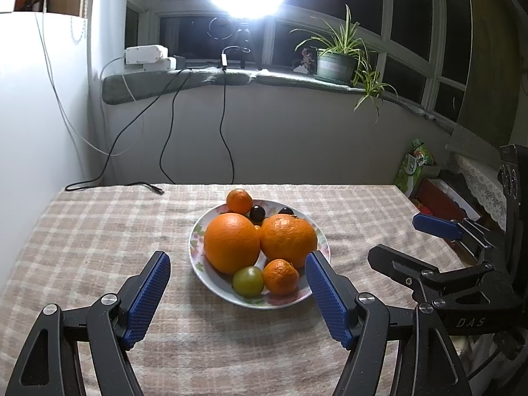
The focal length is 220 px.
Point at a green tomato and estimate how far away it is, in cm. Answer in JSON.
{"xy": [248, 280], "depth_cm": 21.4}
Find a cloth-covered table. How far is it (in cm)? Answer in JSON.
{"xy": [96, 230], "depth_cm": 29.9}
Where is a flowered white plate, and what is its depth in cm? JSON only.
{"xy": [202, 273], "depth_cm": 23.1}
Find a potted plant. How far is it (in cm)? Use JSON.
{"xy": [336, 62], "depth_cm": 58.8}
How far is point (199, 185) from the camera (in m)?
0.427
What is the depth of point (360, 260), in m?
0.289
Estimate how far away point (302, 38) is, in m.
1.085
